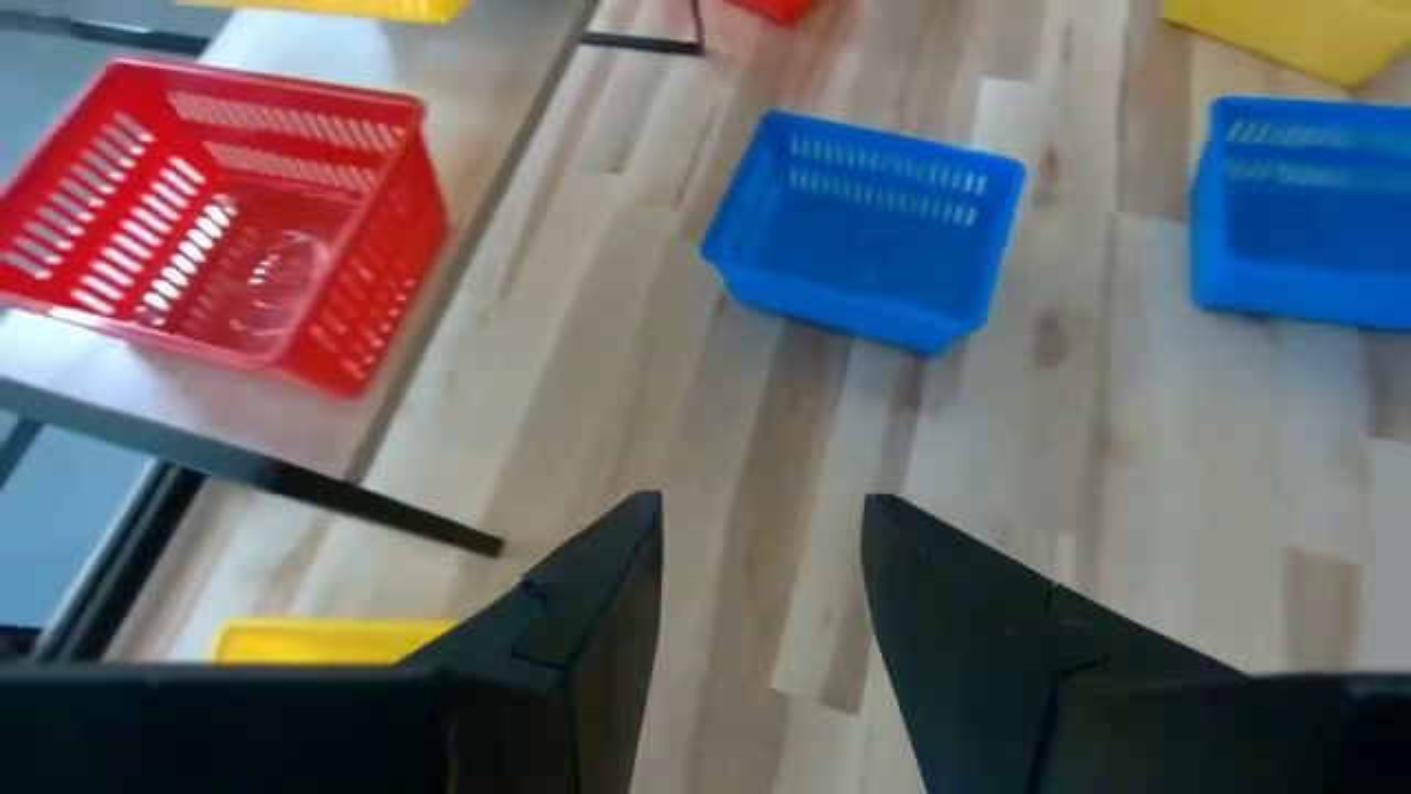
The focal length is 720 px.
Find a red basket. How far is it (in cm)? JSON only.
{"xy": [223, 210], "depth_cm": 32.6}
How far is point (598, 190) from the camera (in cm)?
49.8
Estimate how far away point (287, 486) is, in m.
0.234
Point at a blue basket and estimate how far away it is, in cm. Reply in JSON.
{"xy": [865, 219], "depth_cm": 46.0}
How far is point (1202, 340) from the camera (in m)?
0.403
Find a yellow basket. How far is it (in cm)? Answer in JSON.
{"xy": [1334, 36], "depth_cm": 45.0}
